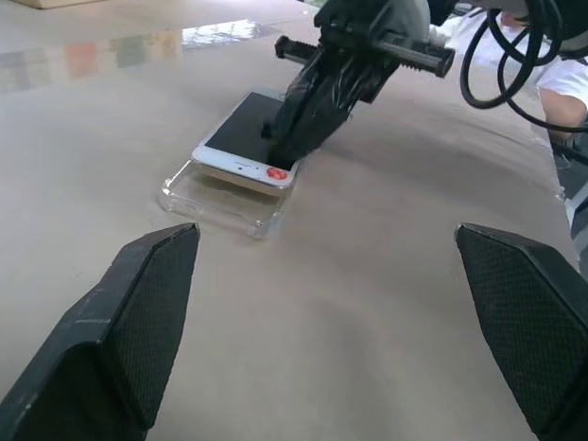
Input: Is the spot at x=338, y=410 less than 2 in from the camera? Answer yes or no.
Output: No.
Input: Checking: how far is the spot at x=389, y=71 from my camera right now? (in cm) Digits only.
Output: 21.8
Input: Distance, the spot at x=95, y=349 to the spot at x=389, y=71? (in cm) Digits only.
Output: 21.3
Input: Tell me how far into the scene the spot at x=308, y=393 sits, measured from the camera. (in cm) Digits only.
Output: 12.9
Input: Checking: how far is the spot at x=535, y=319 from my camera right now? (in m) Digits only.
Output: 0.068
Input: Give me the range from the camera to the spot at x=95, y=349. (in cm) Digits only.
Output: 5.6
